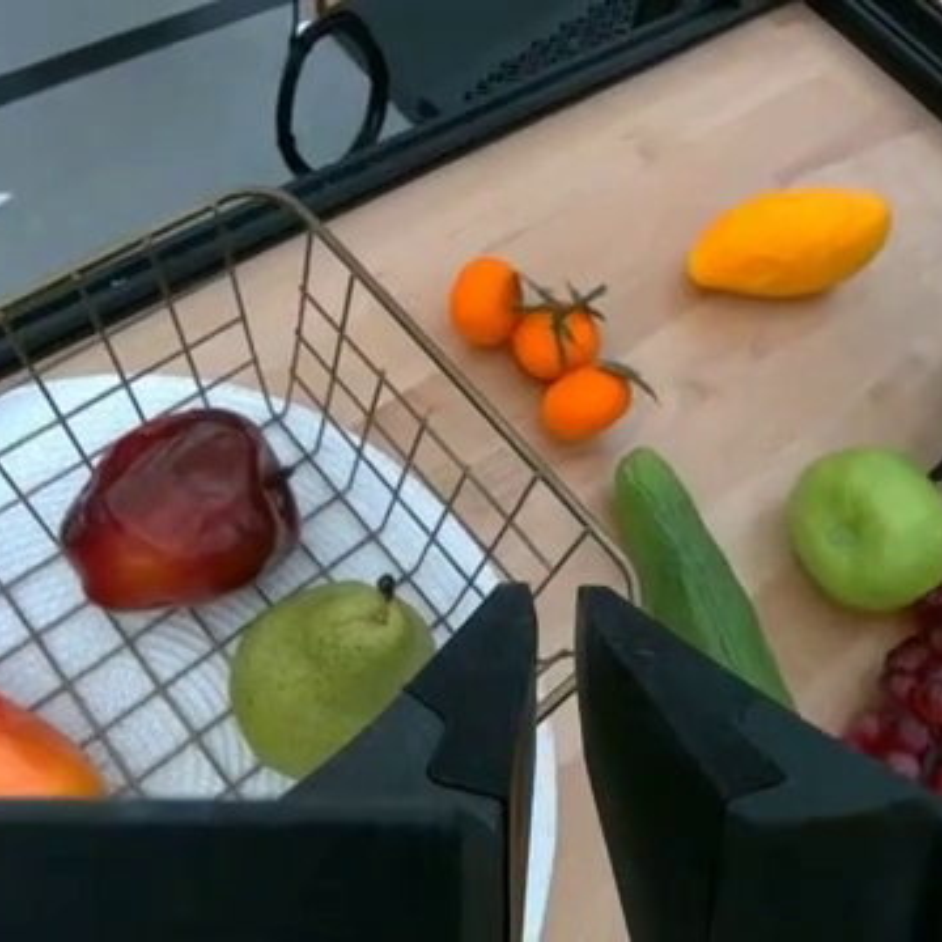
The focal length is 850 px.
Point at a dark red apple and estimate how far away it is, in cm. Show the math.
Position in the image: (179, 527)
Endpoints: (70, 555), (286, 468)
Size in pixels = √((286 - 70)² + (555 - 468)²) = 233 px
Actual size ≈ 8.7 cm
Distance from the camera = focal length · actual size / size in pixels = 850 · 8.7 / 233 = 31.7 cm
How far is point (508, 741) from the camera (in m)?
0.066
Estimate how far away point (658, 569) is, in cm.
39.3
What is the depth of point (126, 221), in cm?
146.8
